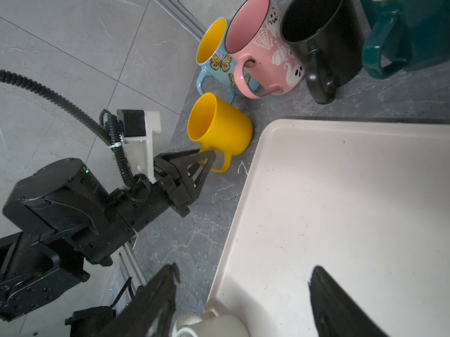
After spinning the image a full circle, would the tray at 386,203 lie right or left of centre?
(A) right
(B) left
A
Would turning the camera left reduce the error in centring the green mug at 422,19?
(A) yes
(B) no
B
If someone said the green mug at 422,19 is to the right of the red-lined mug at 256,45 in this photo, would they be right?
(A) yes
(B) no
A
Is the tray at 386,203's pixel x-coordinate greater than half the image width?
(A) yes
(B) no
A
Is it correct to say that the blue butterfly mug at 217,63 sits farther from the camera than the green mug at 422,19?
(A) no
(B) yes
B
